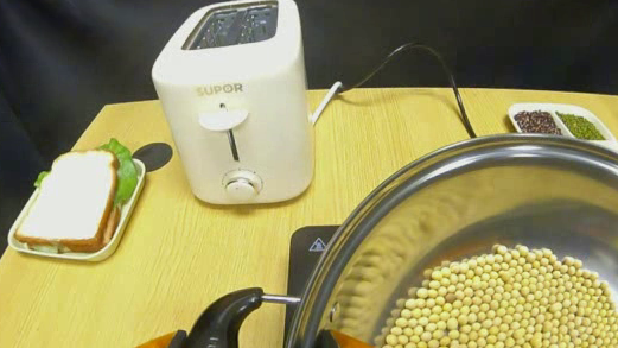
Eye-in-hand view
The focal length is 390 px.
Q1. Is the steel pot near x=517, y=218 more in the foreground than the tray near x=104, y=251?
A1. yes

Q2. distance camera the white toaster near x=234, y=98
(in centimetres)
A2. 26.1 cm

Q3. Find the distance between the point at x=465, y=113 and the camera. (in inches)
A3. 17.1 in

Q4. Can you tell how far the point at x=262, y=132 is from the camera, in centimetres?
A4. 28.5 cm

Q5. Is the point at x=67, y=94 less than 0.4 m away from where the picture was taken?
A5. no

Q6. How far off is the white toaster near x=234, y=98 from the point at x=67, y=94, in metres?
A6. 0.452 m

